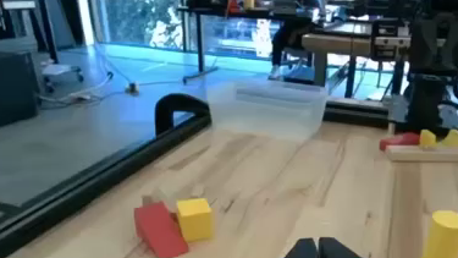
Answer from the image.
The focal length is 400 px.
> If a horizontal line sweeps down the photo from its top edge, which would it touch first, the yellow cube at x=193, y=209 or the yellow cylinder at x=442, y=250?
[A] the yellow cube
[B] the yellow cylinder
A
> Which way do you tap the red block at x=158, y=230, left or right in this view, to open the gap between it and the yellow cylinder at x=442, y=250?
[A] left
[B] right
A
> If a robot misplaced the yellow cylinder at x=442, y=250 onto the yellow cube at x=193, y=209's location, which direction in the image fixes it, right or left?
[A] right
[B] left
A
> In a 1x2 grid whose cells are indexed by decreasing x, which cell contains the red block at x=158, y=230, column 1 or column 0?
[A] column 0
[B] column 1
B
